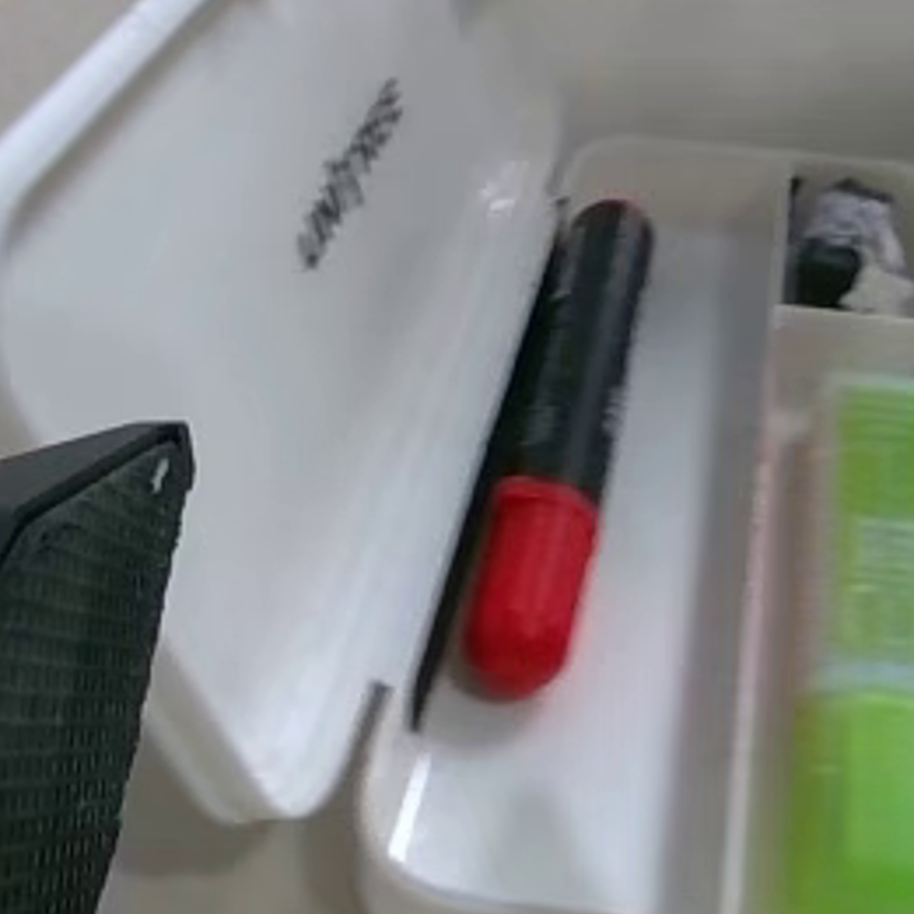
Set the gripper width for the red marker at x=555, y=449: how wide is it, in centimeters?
1.5 cm
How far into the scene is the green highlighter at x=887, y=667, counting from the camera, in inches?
7.3 in
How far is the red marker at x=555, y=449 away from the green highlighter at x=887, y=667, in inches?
2.4 in
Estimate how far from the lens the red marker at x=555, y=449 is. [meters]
0.215 m
